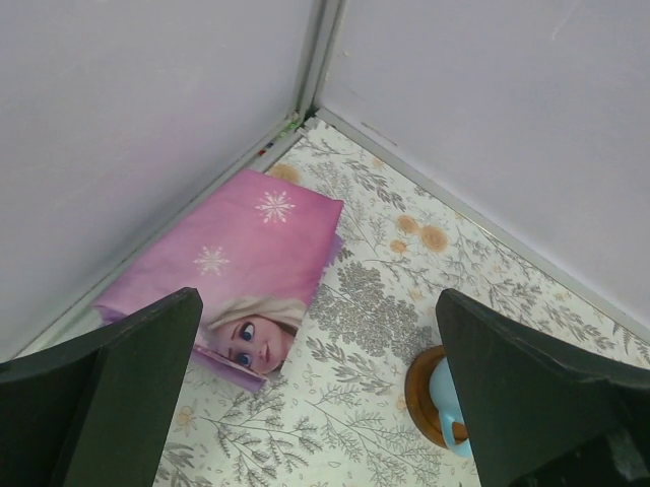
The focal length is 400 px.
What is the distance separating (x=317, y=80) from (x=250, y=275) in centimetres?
31.1

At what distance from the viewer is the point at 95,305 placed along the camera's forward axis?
36.5cm

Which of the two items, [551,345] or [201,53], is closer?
[551,345]

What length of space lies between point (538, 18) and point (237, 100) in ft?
1.028

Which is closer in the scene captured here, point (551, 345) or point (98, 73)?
point (551, 345)

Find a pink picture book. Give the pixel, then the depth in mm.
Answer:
[229,264], 410 mm

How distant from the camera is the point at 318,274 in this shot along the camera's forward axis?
1.437 ft

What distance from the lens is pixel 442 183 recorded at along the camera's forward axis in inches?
22.55

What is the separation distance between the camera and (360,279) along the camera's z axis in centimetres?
47.5

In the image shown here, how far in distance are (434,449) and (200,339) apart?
0.861 ft

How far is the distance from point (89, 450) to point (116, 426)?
10mm

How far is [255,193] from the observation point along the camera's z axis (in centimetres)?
45.0

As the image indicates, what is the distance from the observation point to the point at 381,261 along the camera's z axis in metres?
0.494

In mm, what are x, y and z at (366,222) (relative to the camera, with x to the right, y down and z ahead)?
(50, -35, 516)

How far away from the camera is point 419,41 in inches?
17.75

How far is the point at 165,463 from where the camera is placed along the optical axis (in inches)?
13.55

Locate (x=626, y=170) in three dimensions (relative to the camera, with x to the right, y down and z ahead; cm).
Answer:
(32.4, -8.5, 42.3)

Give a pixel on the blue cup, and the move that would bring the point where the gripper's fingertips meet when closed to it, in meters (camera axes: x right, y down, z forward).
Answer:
(447, 404), offset (0.121, 0.134, 0.236)

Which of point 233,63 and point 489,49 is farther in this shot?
point 489,49
